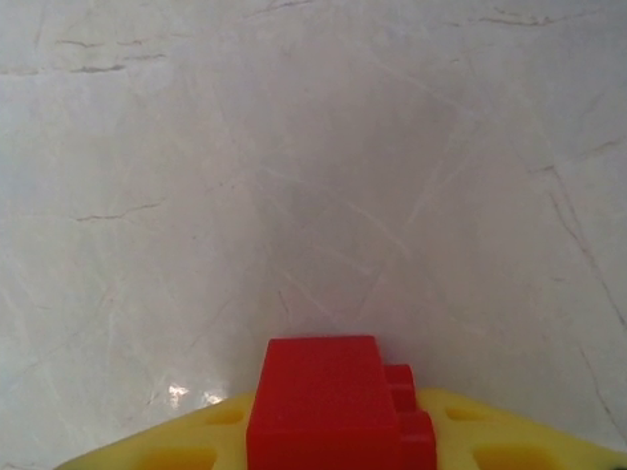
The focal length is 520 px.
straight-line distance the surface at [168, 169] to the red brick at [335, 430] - 5.5cm
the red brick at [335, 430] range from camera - 6.7cm
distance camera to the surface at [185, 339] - 10.1cm
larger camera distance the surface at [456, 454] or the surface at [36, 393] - the surface at [36, 393]
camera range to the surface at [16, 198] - 10.1cm
